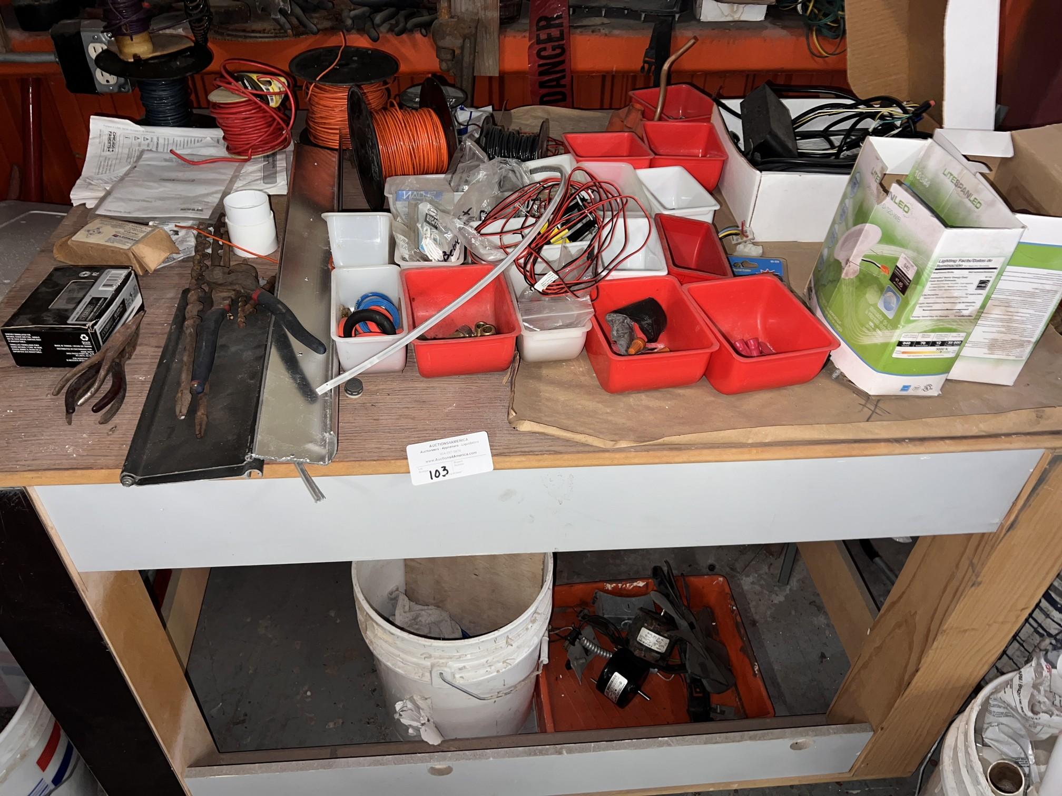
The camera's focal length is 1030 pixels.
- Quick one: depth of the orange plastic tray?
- About 165 cm
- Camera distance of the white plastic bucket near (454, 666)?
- About 138 cm
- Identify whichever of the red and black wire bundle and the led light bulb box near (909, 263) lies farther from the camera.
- The red and black wire bundle
